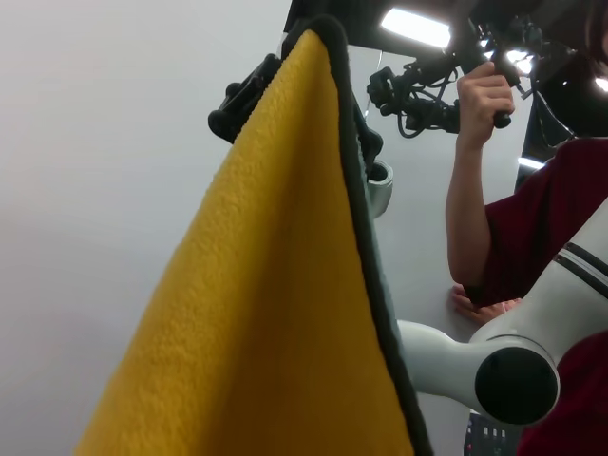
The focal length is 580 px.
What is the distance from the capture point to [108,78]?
734 mm

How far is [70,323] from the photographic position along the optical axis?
0.698 m

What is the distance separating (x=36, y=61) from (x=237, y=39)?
25.2 centimetres

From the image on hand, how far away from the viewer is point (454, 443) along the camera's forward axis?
3.239 ft

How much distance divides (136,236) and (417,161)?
763 mm

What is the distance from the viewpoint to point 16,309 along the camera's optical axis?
2.237ft

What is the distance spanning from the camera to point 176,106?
0.754 m

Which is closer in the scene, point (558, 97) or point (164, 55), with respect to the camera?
point (164, 55)

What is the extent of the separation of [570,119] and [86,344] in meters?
1.019

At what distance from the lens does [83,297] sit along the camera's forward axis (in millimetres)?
704

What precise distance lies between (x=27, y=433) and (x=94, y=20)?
19.92 inches

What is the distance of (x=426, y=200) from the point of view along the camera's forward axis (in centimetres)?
125.4

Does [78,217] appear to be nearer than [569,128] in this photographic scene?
Yes

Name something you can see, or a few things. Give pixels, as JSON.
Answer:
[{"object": "person", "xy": [531, 238]}]

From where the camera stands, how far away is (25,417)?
67.5 centimetres

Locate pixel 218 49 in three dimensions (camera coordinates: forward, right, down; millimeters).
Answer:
(775, -106, -241)

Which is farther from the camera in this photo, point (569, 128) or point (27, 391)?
point (569, 128)

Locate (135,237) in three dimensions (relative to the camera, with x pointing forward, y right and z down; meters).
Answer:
(0.727, -0.203, 0.009)
